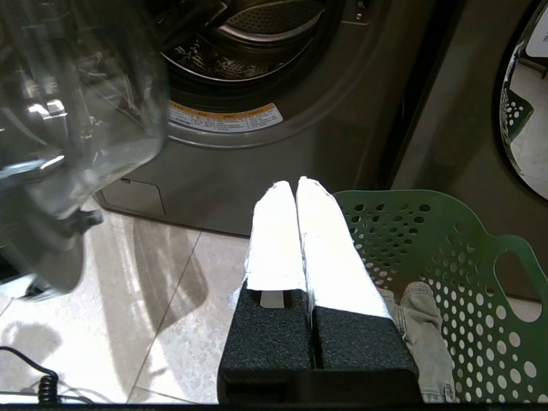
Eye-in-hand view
The spot at pixel [114, 330] appears at a camera distance of 771 mm.
The spot at pixel [168, 291] appears at a camera distance of 839 mm.
The spot at pixel [212, 394] appears at a camera distance of 696 mm.
The spot at pixel [423, 301] appears at a camera distance of 704 mm.
The spot at pixel [203, 20] appears at a camera distance of 1039 mm.
The spot at pixel [31, 362] appears at a camera distance of 701 mm.
